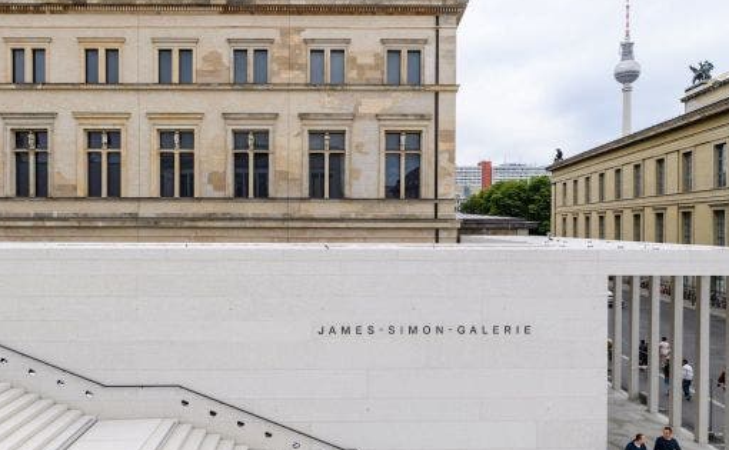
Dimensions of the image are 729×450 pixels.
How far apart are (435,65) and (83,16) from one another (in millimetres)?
14534

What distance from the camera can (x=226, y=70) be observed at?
2204 centimetres

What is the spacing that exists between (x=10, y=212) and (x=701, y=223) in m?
46.1

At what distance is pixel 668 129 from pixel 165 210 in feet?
136

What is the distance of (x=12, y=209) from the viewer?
21428 millimetres

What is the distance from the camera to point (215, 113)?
72.0 feet

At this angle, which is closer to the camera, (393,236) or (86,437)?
(86,437)

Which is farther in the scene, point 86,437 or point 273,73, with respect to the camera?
point 273,73

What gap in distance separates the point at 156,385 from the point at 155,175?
1046 centimetres

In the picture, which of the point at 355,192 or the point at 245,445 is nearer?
the point at 245,445

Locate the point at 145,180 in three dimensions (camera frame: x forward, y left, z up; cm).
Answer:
(2184, 908, 184)

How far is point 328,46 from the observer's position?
879 inches

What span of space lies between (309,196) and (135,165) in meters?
7.33

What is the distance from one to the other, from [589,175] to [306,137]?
47.8 metres

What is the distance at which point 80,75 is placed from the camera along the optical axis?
70.9 ft

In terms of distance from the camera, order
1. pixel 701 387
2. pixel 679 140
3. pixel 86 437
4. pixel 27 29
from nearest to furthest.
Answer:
1. pixel 86 437
2. pixel 701 387
3. pixel 27 29
4. pixel 679 140

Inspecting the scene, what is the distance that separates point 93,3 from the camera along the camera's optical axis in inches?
839

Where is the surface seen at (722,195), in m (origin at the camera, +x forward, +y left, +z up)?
(40.71, -25.77, 2.17)

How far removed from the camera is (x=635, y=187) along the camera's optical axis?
52692 millimetres

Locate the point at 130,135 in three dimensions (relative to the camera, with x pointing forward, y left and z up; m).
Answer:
(21.83, 9.68, 3.73)

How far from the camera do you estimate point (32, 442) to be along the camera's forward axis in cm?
1174

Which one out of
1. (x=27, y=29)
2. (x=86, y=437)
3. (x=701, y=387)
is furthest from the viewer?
(x=27, y=29)

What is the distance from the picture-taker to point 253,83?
2204 centimetres
